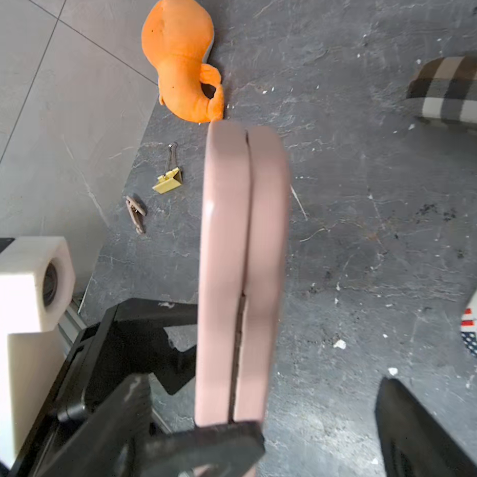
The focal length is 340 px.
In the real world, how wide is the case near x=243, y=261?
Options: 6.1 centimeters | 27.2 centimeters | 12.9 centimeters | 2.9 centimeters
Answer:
2.9 centimeters
